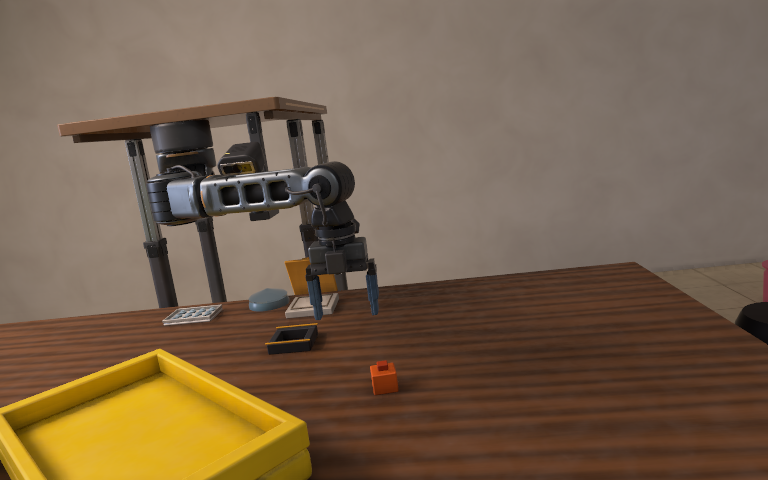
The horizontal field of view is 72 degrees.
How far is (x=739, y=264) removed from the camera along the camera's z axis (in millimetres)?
3798

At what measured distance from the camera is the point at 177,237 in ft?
13.108

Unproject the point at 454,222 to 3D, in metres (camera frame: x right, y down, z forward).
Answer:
(0.512, -0.127, 3.855)

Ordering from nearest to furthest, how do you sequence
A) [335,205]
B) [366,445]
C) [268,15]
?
[366,445] < [335,205] < [268,15]

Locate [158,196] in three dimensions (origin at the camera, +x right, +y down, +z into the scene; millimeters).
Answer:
(-428, -83, 1007)

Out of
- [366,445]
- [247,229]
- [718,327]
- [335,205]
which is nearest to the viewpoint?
[366,445]

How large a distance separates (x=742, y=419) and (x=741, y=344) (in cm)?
27.6

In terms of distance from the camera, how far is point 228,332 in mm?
1397

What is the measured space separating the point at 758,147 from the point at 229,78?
368.2 centimetres

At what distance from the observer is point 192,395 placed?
0.951m

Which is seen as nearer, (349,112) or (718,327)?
(718,327)

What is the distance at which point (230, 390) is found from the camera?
86.3 centimetres

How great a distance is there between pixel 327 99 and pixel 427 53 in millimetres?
756

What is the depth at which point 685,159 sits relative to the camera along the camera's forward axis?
3.673m

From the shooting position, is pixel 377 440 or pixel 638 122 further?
pixel 638 122

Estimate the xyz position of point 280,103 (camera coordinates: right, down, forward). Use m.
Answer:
(-0.259, -0.342, 1.328)

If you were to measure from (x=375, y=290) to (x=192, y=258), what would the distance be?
342.5 centimetres

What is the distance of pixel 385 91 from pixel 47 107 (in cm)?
245.1

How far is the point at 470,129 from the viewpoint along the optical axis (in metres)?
3.709

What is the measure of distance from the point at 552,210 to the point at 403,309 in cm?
268.2

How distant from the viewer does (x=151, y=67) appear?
3737 mm

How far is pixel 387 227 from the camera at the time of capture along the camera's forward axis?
3.891 m
